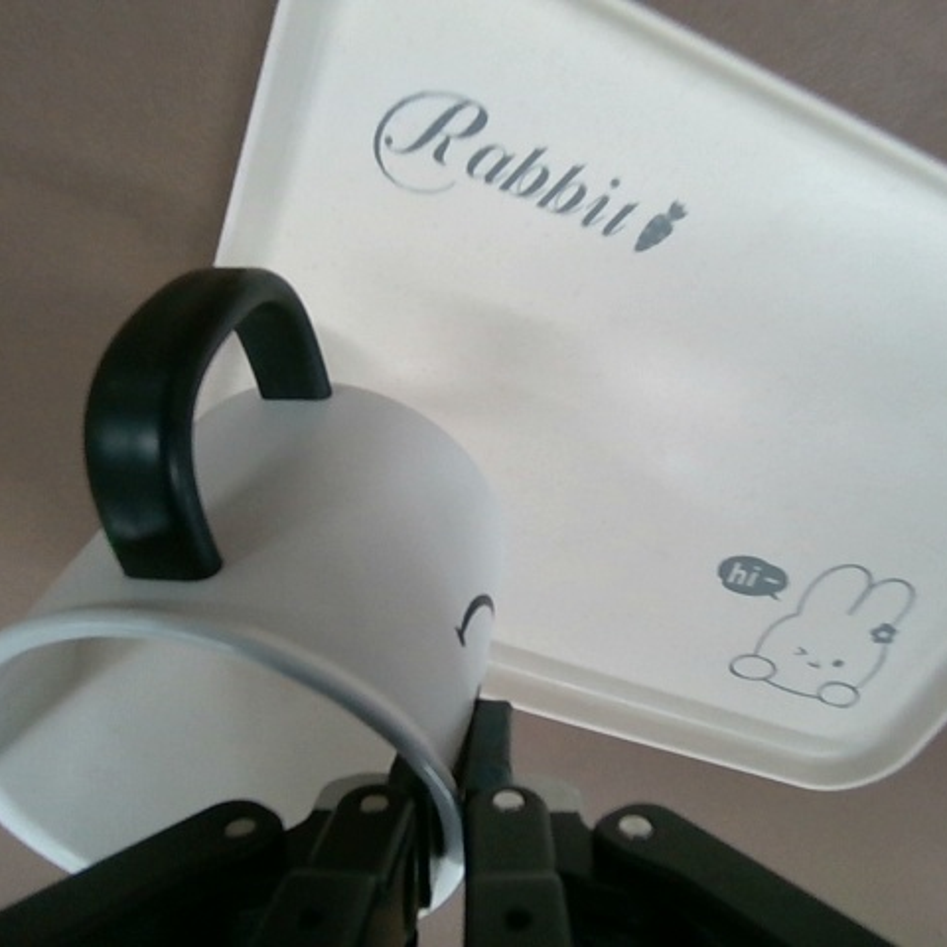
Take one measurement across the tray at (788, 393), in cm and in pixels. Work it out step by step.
Physical span: about 21.9 cm
Opposite edges: (488, 681), (796, 89)
Apparent span = sqrt((796 - 488)^2 + (681 - 89)^2) = 667 px
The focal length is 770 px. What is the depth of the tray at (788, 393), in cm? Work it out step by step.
Depth = focal length * physical span / apparent span = 770 * 21.9 / 667 = 25.3 cm
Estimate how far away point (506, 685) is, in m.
0.293
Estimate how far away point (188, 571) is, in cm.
11.0
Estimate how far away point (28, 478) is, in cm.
25.1
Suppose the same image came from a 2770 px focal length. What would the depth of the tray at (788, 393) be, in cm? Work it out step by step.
Depth = focal length * physical span / apparent span = 2770 * 21.9 / 667 = 90.9 cm
